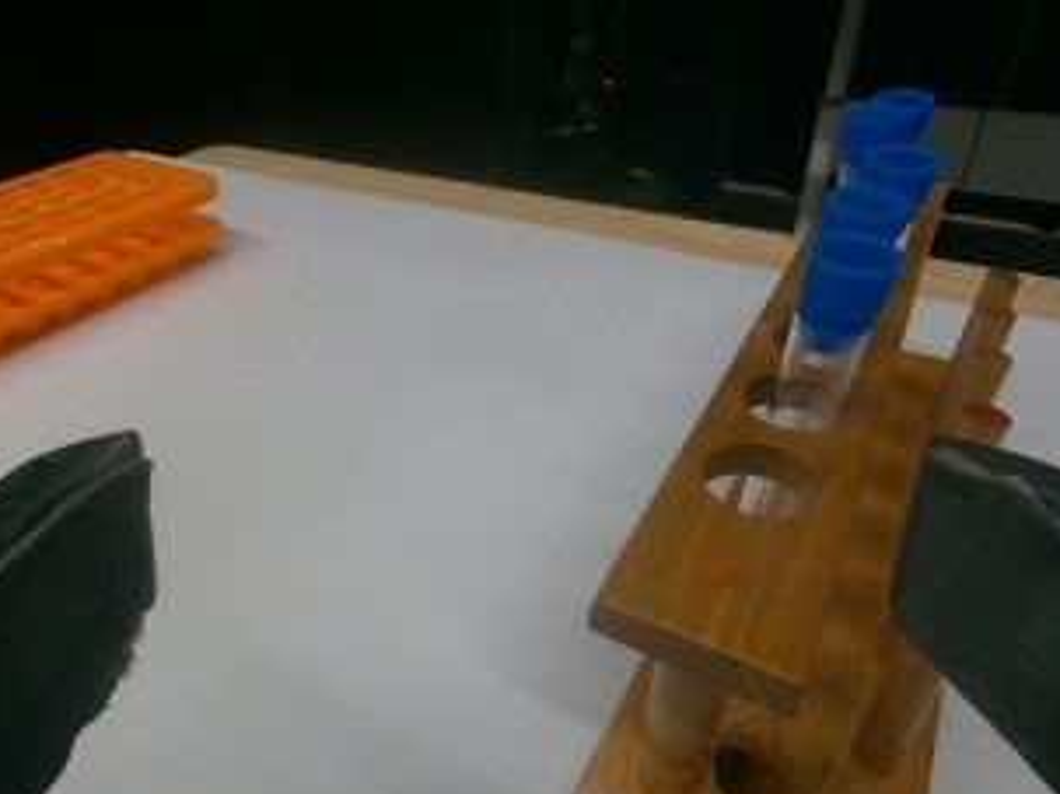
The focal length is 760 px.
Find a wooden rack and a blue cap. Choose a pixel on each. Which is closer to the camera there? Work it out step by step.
Wooden rack: at (767, 743), depth ≈ 17.9 cm
Blue cap: at (855, 267), depth ≈ 15.6 cm
Depths: 15.6 < 17.9
Answer: blue cap
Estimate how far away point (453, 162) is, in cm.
167.7
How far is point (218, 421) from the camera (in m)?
0.329
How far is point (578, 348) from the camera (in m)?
0.358
